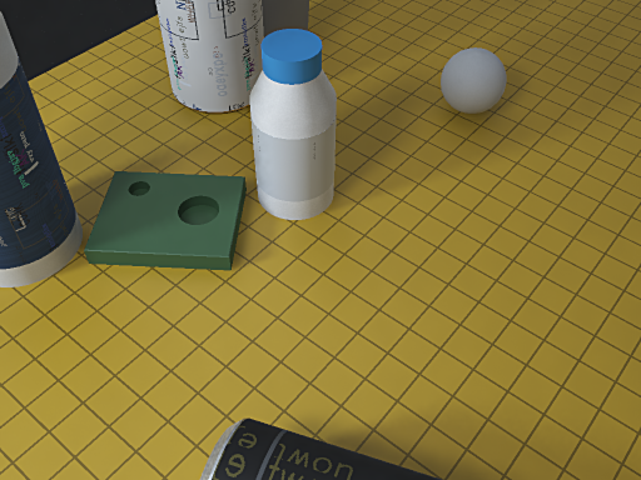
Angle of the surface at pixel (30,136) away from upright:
0°
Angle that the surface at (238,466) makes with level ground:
2°
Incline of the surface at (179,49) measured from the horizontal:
90°
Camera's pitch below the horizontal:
48°
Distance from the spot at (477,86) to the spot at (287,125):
0.152 metres
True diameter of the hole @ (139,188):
0.012 metres
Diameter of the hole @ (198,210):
0.023 metres
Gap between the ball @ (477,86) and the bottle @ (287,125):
0.101 metres
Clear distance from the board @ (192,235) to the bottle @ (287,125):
0.007 metres
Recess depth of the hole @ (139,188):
0.006 metres
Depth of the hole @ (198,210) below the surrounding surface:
0.007 metres
